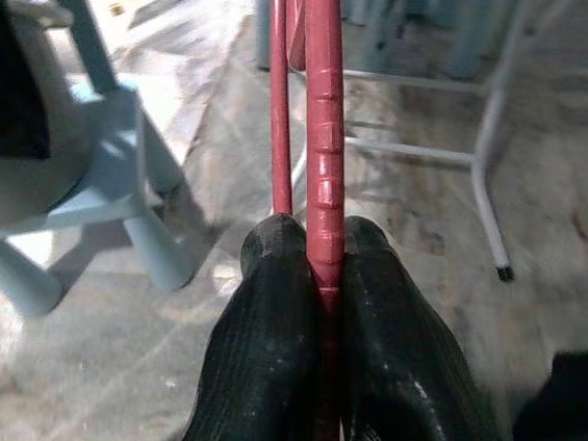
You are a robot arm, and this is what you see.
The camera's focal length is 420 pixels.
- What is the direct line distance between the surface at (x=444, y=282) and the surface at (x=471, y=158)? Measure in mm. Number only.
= 250
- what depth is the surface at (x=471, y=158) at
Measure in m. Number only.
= 0.834
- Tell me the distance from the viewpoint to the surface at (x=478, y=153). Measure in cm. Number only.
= 81.9
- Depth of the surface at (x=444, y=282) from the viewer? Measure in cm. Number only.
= 84.3
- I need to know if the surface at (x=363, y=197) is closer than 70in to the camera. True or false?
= True.
